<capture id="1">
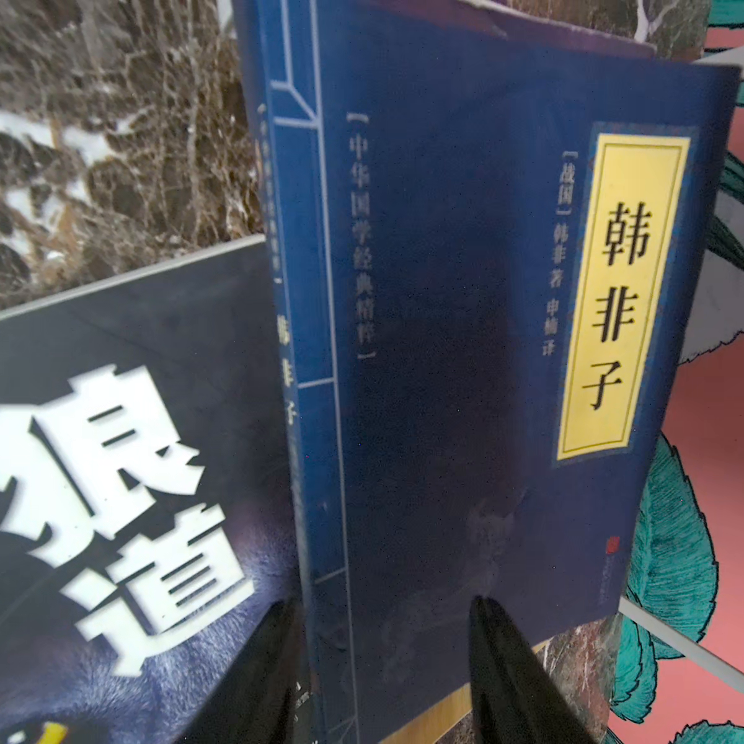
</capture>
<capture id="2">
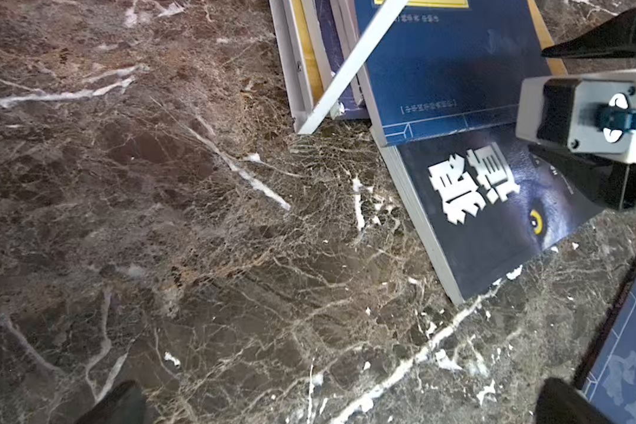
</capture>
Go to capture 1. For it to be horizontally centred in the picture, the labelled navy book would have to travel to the right.
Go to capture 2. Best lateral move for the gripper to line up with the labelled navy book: right.
